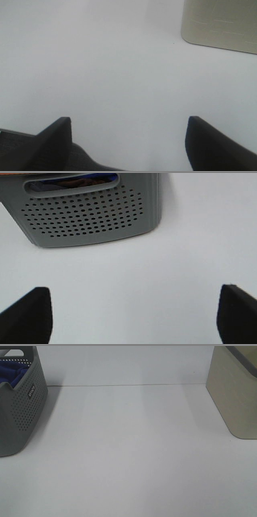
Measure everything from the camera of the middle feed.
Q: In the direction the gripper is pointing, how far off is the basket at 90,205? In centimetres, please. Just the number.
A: 27
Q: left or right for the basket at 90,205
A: left
